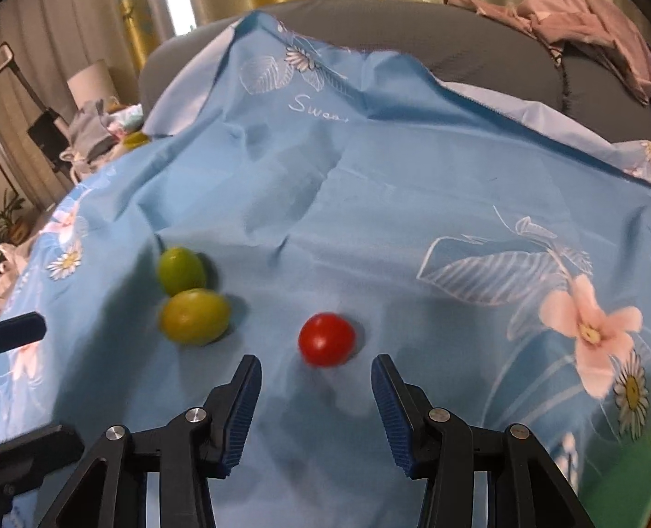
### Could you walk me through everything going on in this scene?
A blue cloth printed with flowers and leaves is spread out, with a shiny red tomato and two greenish, rounded fruits resting on it. Black gripper jaws reach in from the bottom of the view. Behind the cloth there is a dark grey padded surface like a sofa, with some fabric draped over it and a cluttered area off to the left.

### Can you tell how far the small red tomato at pixel (327, 339) is from the camera?
roughly 13.7 centimetres

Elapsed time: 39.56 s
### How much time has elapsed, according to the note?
39.56 seconds

### Estimate the camera's range to the blue flowered cloth at pixel (410, 194).
roughly 22.4 centimetres

### How far off is point (199, 324) from whoever took this picture?
roughly 14.6 centimetres

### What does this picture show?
It shows black robot grippers over a blue floral cloth that holds a red tomato and two greenish fruits.

